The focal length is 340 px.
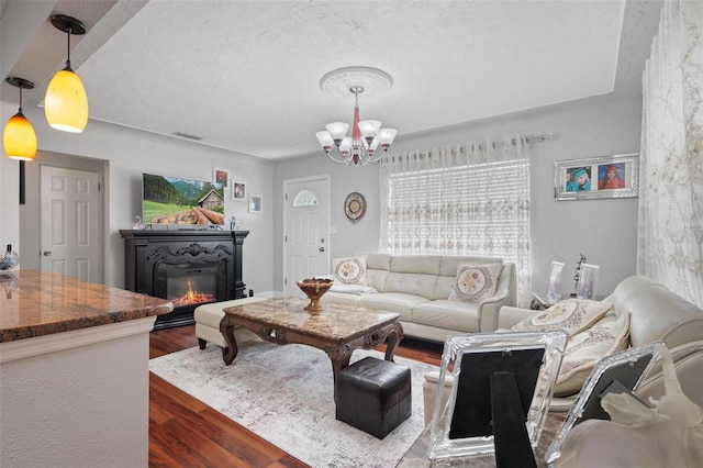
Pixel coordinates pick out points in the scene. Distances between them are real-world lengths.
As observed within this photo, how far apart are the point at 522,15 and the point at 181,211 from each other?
4.43 meters

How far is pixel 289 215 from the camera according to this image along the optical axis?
6.08 meters

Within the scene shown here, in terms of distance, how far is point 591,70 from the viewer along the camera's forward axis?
2723 mm

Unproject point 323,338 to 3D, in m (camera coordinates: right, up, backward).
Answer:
(-0.19, -0.71, -2.29)

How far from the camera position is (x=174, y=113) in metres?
3.73

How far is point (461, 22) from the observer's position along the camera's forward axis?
2.10 m

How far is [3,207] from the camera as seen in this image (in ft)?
8.30

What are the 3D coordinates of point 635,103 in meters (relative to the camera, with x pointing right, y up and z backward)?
(2.69, 1.23, -3.22)

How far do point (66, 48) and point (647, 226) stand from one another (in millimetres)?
4014

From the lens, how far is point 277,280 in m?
6.21

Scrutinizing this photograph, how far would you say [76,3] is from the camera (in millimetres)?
1538

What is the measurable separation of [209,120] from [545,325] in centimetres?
387

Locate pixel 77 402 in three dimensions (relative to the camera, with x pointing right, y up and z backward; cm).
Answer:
(-81, -50, -100)

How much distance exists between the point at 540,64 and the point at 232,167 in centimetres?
455

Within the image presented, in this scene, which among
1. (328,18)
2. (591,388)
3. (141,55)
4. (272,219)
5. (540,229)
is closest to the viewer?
(591,388)

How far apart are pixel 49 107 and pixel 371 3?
1.67m

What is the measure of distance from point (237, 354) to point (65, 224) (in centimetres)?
319

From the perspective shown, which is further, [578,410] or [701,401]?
[701,401]

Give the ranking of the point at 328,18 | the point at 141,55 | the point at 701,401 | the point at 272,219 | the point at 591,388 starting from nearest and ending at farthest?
the point at 591,388, the point at 701,401, the point at 328,18, the point at 141,55, the point at 272,219

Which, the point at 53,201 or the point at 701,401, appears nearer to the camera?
the point at 701,401

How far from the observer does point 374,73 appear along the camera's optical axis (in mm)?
2668

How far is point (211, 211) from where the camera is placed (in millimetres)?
5070

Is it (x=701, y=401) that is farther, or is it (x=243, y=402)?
(x=243, y=402)
